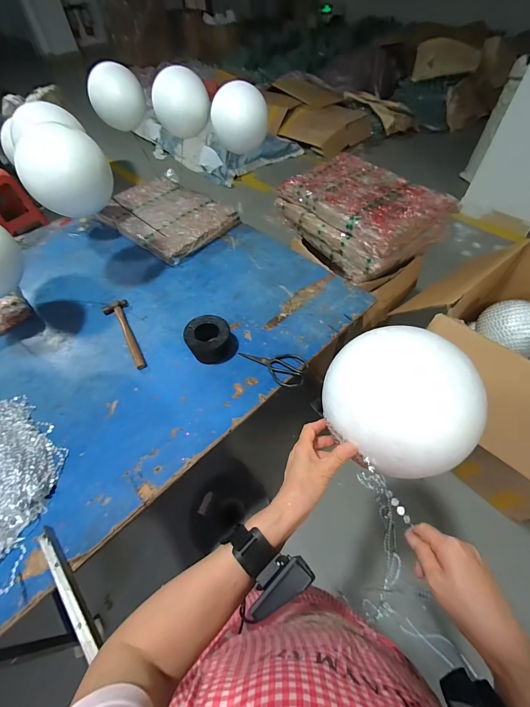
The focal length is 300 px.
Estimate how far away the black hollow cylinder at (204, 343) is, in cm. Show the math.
Opposite edges: (207, 315), (207, 364)
Actual span parallel to the image plane ≈ 13.3 cm
Apparent span = 364 - 315 = 49 px
Depth = focal length × actual span / apparent span = 300 × 13.3 / 49 = 81.4 cm
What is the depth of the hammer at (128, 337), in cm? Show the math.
Opposite edges: (112, 302), (146, 367)
Actual span parallel to the image plane ≈ 21.2 cm
Apparent span = √((146 - 112)² + (367 - 302)²) = 73 px
Depth = focal length × actual span / apparent span = 300 × 21.2 / 73 = 87.1 cm
